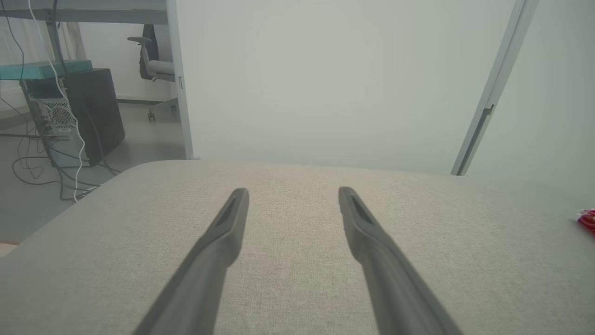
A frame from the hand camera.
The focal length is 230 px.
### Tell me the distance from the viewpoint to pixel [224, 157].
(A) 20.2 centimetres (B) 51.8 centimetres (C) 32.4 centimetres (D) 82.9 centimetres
D

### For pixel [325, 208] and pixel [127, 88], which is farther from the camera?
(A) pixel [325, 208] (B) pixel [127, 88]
B

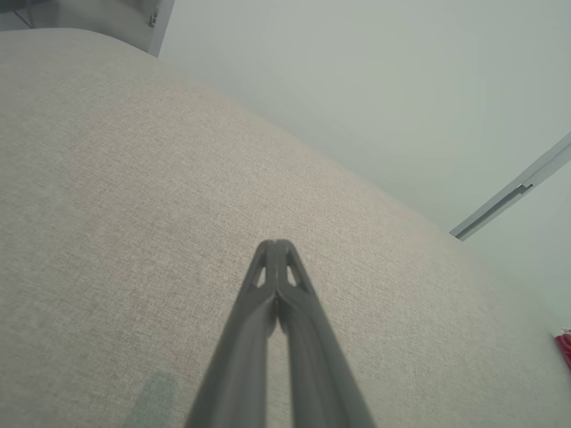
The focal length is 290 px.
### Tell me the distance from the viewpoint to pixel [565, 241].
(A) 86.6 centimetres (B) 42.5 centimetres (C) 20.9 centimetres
A

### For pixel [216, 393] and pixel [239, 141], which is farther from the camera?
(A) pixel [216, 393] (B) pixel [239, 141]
B

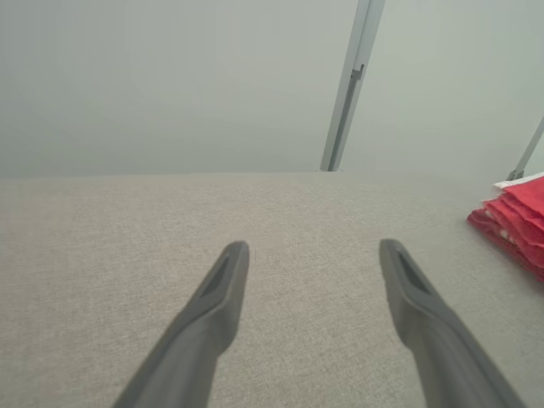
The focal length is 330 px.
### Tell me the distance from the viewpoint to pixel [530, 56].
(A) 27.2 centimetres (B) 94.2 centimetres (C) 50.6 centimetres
B

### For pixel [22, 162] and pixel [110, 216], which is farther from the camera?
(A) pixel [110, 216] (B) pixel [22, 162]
B

